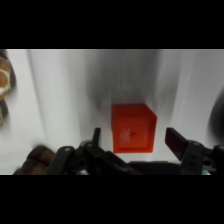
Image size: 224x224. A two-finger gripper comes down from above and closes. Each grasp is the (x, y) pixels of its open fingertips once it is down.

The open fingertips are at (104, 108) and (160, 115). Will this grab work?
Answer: Yes

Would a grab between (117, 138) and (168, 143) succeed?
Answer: No

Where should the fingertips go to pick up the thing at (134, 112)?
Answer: [[102, 127], [159, 126]]

